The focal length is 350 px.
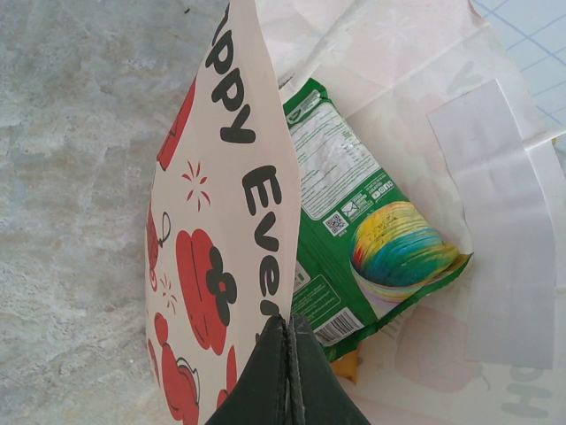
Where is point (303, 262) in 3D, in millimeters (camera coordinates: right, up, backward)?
(14, -30, -216)

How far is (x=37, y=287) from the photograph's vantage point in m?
0.276

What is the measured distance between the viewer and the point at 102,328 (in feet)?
0.953

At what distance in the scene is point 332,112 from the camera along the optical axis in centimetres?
22.6

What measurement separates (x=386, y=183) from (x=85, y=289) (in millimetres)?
257

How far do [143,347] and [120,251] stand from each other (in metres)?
0.087

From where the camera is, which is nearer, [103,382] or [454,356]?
[454,356]

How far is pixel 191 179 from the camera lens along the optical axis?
151 millimetres

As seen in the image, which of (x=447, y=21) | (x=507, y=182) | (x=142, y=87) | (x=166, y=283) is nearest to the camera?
(x=447, y=21)

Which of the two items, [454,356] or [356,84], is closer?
[454,356]

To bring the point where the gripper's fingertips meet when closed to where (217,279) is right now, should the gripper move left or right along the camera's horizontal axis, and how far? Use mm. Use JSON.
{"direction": "left", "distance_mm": 27}

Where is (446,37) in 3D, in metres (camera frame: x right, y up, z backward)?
(0.079, 0.084, -0.164)

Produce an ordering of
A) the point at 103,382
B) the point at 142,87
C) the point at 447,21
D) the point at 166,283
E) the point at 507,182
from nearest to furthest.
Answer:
the point at 447,21 → the point at 507,182 → the point at 166,283 → the point at 103,382 → the point at 142,87

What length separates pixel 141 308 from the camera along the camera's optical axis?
30.6cm

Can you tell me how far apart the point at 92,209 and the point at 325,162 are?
215 millimetres

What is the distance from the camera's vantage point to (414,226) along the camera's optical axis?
20.7cm

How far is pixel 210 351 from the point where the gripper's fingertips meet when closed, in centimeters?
6.8

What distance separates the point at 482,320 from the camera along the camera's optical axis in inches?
7.01

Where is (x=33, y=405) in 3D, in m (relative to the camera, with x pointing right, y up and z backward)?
(-0.189, -0.145, -0.261)

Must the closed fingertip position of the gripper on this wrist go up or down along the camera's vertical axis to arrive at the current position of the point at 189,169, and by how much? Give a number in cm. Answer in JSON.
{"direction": "up", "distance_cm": 5.2}

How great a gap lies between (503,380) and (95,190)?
0.325 metres

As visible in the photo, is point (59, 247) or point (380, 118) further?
point (59, 247)

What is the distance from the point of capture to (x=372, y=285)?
20.7 cm

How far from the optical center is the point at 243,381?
0.062 metres

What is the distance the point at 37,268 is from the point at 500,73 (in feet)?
1.127

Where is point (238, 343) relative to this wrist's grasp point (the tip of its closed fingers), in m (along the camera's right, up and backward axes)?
(-0.017, -0.014, -0.028)

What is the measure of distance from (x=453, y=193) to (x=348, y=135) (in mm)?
73
